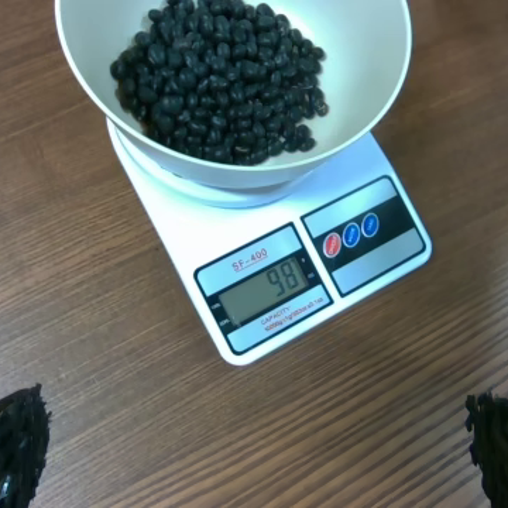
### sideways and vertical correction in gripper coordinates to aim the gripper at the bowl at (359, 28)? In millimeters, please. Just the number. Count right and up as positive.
(50, 74)

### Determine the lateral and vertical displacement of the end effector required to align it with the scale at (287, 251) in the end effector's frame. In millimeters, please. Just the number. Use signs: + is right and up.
(10, -47)

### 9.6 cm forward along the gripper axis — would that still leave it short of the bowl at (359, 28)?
yes

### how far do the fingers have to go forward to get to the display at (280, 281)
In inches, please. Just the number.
6.6

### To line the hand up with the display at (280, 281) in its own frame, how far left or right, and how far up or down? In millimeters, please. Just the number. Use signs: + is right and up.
(6, -62)

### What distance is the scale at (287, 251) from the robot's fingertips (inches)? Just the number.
7.3

